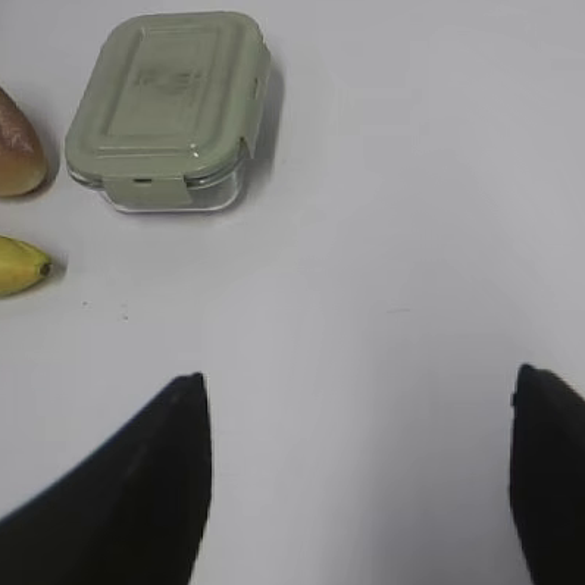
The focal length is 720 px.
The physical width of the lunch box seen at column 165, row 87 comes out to 4.3 in.
